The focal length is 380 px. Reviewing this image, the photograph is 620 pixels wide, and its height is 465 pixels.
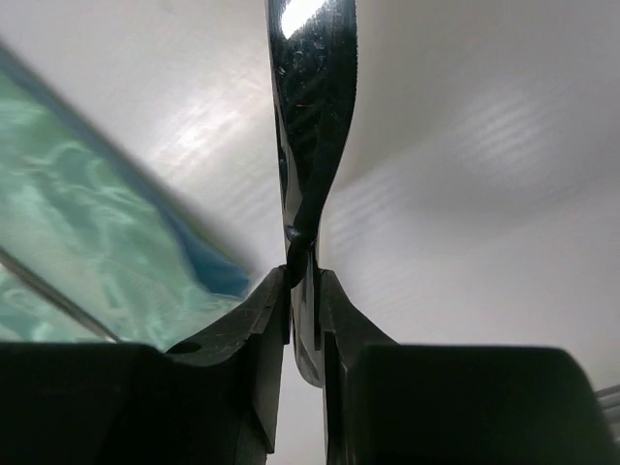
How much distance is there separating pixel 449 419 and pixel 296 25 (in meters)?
0.089

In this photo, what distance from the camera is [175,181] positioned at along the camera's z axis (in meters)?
0.176

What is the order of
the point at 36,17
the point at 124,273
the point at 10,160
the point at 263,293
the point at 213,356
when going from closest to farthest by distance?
the point at 213,356 → the point at 263,293 → the point at 36,17 → the point at 10,160 → the point at 124,273

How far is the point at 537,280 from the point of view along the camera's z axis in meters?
0.188

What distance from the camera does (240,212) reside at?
182 millimetres

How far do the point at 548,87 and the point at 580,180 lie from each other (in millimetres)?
44

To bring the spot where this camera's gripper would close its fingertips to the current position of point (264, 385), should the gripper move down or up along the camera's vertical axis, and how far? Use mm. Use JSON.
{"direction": "down", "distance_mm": 18}

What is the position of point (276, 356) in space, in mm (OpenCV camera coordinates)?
(-12, 38, 112)

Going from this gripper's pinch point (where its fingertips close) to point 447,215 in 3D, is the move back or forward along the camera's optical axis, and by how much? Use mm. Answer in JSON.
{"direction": "forward", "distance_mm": 24}

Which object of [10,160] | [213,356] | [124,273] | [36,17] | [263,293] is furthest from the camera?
[124,273]

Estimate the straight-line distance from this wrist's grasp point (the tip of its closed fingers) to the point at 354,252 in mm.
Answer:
46

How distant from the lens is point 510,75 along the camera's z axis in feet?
0.463

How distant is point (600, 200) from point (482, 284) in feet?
0.207

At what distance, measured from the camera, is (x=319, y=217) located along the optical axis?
0.405ft

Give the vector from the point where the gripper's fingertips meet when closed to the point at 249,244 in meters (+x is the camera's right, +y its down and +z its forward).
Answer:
(-0.029, -0.012, 0.042)

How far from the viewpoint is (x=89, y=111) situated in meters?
0.161

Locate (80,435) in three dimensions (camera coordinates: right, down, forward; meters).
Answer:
(-0.018, 0.016, 0.029)

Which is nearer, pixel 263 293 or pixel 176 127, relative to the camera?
pixel 263 293

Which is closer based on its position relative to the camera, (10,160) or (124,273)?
(10,160)

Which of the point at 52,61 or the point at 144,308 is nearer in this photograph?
the point at 52,61

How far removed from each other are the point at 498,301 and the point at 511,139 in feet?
0.289

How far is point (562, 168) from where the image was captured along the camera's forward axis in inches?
6.20

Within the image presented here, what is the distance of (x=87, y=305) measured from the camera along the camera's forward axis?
21.6 centimetres

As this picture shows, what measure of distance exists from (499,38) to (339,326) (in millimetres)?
119

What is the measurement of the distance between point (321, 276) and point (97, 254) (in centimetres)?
12.9

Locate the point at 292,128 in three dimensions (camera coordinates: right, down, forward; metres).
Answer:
(-0.007, -0.028, 0.105)

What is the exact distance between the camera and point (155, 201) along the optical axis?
177 millimetres
